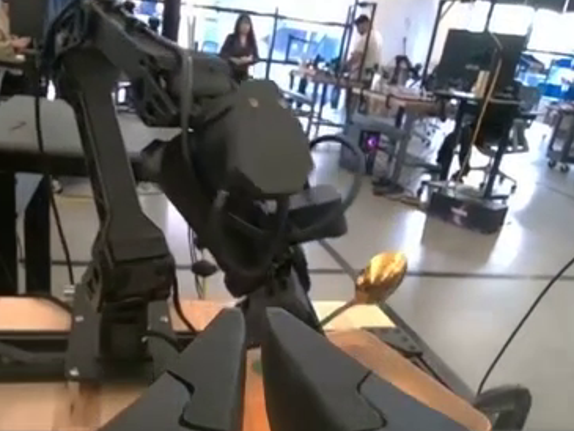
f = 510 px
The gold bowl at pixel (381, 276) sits 0.456 meters from the camera.
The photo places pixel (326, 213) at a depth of 0.403 meters.
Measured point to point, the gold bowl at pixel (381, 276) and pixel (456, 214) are 4.075 meters apart.
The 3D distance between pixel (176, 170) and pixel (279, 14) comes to 5.593 meters.
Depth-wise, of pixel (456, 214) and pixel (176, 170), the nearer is pixel (176, 170).
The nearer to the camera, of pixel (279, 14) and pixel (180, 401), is pixel (180, 401).
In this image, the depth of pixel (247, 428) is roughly 0.510 meters.
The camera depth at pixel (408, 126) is 5.081 meters.
